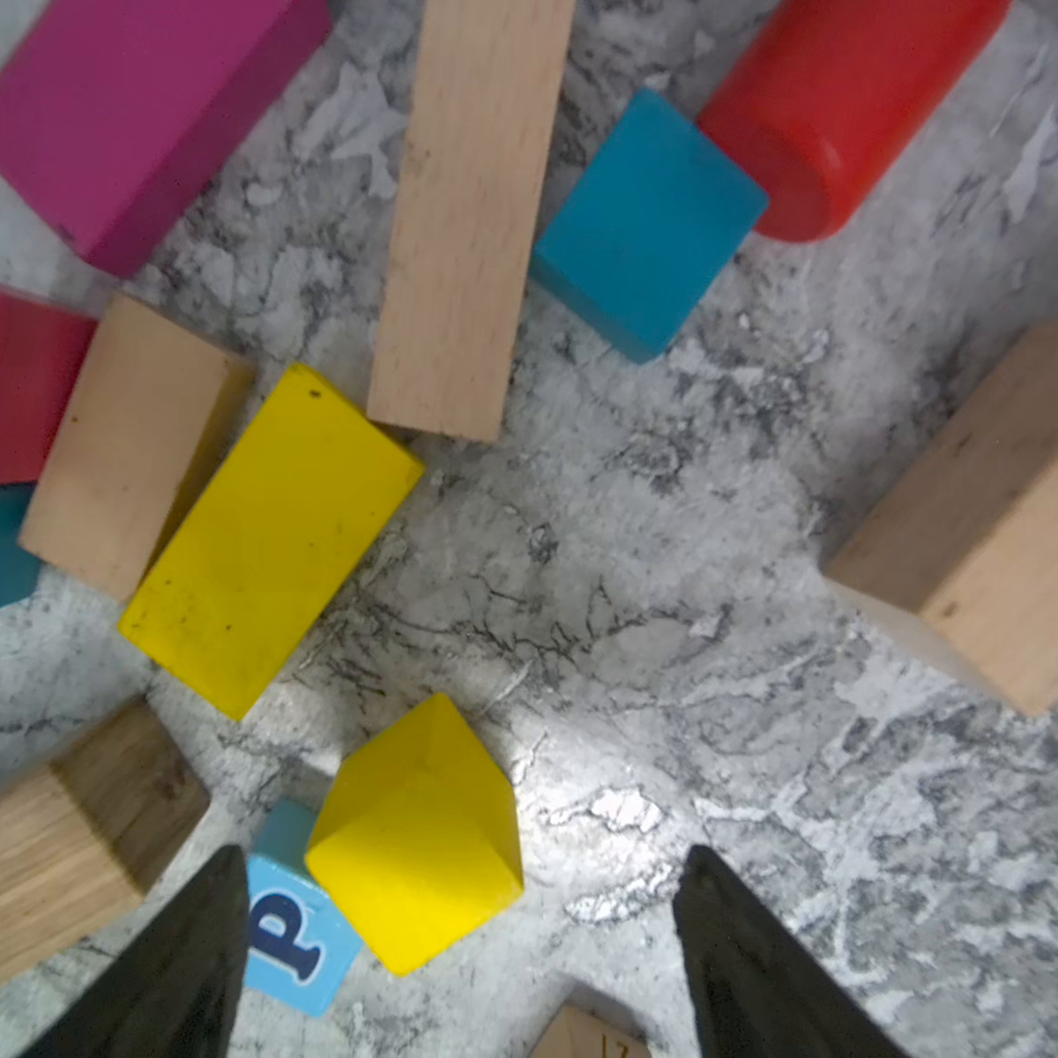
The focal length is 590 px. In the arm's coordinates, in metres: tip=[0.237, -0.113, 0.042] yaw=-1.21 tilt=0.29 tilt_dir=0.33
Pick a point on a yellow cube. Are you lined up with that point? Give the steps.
Yellow cube: pixel (413, 835)
Spot straight below the gripper: (452, 845)
Gap right in the picture ~ -0.007 m
Gap up in the picture ~ 0.002 m
Picture right, in the arm's axes = (cos(yaw), sin(yaw)) = (cos(-1.21), sin(-1.21)) = (0.353, -0.936)
Picture up, in the arm's axes = (-sin(yaw), cos(yaw)) = (0.936, 0.353)
Move = gap right * picture right + gap up * picture up = -0.007 * (0.353, -0.936) + 0.002 * (0.936, 0.353) = (-0.001, 0.007) m
Goal = tip + move = (0.237, -0.113) + (-0.001, 0.007) = (0.236, -0.106) m
Length of the move = sqrt((-0.001)**2 + 0.007**2) = 0.007 m
Lined up (within 0.02 m)? 0.007 < 0.02, so yes
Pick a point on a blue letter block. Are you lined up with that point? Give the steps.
Blue letter block: pixel (294, 936)
Spot straight below the gripper: (452, 845)
Gap right in the picture ~ -0.032 m
Gap up in the picture ~ -0.028 m
Picture right, in the arm's axes = (cos(yaw), sin(yaw)) = (cos(-1.21), sin(-1.21)) = (0.353, -0.936)
Picture up, in the arm's axes = (-sin(yaw), cos(yaw)) = (0.936, 0.353)
Move = gap right * picture right + gap up * picture up = -0.032 * (0.353, -0.936) + (-0.028) * (0.936, 0.353) = (-0.038, 0.020) m
Goal = tip + move = (0.237, -0.113) + (-0.038, 0.020) = (0.199, -0.093) m
Length of the move = sqrt((-0.038)**2 + 0.020**2) = 0.043 m
Lined up (within 0.02 m)? 0.043 >= 0.02, so no
